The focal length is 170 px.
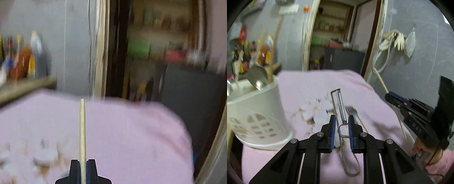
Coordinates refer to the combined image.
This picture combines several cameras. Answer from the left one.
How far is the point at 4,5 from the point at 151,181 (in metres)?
1.208

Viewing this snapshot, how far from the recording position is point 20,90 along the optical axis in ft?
1.982

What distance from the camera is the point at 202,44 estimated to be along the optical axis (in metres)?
1.672

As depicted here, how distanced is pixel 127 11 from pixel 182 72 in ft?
3.183

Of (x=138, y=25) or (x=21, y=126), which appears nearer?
(x=21, y=126)

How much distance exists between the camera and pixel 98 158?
26.3cm

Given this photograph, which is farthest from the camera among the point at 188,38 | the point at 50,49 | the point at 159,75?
the point at 188,38

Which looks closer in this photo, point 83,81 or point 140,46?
point 83,81

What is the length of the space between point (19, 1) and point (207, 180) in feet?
5.179

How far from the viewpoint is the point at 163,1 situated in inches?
71.84

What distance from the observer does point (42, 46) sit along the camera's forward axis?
33.01 inches

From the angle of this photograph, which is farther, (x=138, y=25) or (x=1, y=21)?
(x=138, y=25)

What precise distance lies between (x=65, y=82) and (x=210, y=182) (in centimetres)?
105.1

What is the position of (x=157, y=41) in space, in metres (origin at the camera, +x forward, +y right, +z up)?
(1.956, 0.562, 0.640)

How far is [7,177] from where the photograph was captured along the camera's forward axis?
179 millimetres

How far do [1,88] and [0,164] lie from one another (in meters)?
0.556

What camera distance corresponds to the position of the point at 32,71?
77.2 cm

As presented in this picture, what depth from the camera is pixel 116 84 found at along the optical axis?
1.634m

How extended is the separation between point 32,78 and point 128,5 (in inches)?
54.38

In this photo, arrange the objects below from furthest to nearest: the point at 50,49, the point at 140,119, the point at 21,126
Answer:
the point at 50,49 > the point at 140,119 > the point at 21,126

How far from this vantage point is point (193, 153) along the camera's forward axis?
3.757ft

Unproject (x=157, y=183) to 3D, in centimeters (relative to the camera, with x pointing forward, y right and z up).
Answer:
(21.5, 7.1, -13.0)

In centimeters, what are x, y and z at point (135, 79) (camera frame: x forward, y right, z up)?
(211.0, 28.2, 16.5)
